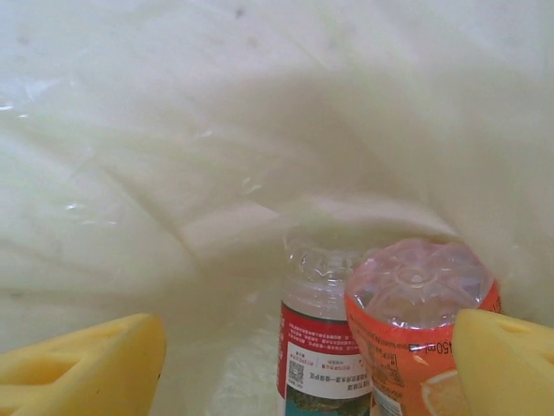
If the robot turned its wrist camera as little as possible so that the orange-labelled bottle located at x=421, y=313 ended up dead centre, would it turn left or right? Answer: right
If you flipped this picture across its horizontal axis, on which side of the red-labelled bottle located at x=318, y=341 would the orange-labelled bottle located at x=421, y=313 be: right or left? Answer: right
